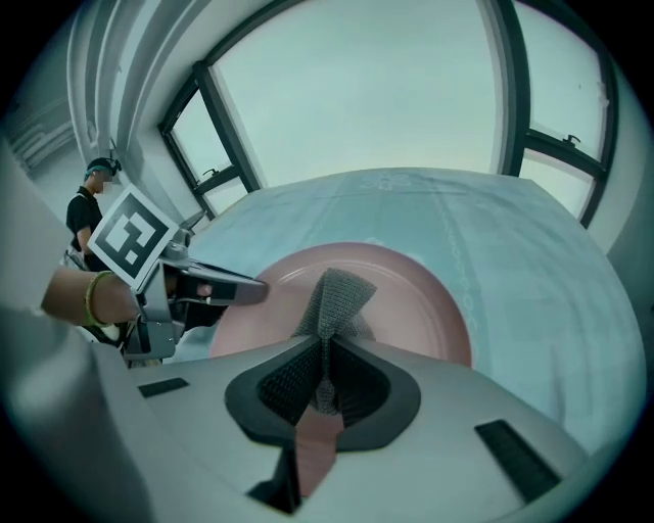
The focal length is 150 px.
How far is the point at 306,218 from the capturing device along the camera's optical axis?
371mm

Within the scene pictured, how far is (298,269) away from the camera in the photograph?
21.9 centimetres

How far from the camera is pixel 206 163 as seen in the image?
1159mm

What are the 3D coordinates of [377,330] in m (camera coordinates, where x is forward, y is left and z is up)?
(0.145, -0.053, -0.073)

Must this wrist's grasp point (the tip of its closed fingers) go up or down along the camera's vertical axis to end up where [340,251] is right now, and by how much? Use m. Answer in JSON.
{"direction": "up", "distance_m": 0.064}

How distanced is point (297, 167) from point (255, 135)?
1.310 ft

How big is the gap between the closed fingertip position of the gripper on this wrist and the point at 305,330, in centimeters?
0.9

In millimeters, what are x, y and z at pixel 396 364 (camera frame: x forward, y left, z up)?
(58, -32, -47)

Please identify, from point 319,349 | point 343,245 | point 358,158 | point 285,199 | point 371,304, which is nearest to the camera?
point 319,349

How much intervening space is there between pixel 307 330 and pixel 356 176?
1.834 ft

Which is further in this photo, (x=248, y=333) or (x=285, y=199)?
(x=285, y=199)

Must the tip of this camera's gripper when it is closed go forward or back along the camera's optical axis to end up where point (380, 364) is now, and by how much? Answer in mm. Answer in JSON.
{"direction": "back", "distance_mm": 47}

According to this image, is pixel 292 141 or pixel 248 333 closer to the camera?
pixel 248 333

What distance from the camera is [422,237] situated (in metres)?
0.223

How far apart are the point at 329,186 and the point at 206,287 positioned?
48.2 centimetres

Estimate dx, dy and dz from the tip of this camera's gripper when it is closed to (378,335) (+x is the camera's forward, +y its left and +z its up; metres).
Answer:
(0.034, -0.060, -0.024)

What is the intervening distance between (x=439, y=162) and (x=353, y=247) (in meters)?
0.885

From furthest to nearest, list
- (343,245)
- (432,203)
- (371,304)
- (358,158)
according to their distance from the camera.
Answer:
(358,158), (432,203), (343,245), (371,304)

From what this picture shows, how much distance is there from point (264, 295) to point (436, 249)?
0.845 feet

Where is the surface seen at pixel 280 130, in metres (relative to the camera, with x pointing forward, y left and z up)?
(0.795, 0.289, 0.833)

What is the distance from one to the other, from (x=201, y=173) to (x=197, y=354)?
1.917 meters

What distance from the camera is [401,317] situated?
14.4 centimetres

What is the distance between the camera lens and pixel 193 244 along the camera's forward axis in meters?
0.501

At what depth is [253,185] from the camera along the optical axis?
1101 millimetres

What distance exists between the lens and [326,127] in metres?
0.715

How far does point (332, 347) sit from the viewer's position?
0.094m

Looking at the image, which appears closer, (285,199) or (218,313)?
(218,313)
